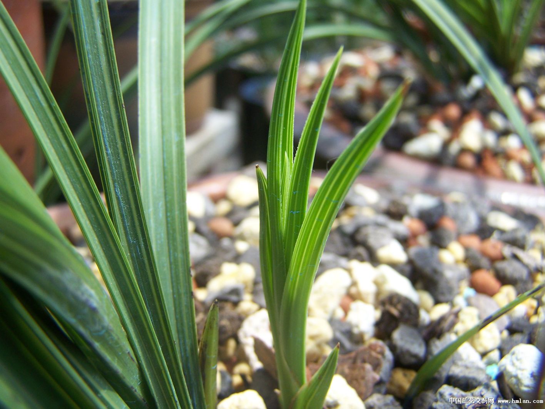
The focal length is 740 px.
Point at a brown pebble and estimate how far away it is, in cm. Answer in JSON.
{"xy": [484, 282], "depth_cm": 19.5}
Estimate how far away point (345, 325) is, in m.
0.180
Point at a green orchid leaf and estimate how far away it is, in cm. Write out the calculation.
Position in the image: (321, 231)
Edge pixels: (286, 360), (402, 85)
Size in the image = √((402 - 286)² + (360 - 85)²) = 298 px
Real size ≈ 5.3 cm
Distance from the camera = focal length · real size / size in the image = 740 · 5.3 / 298 = 13.2 cm
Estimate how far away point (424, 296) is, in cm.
19.4
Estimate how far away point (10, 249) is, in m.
0.113
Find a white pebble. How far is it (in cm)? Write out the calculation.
Position in the image: (256, 331)
Edge pixels: (251, 368), (260, 309)
Size in the image = √((260 - 251)² + (368 - 309)²) = 60 px
Real size ≈ 1.4 cm
Distance from the camera = focal length · real size / size in the image = 740 · 1.4 / 60 = 17.3 cm
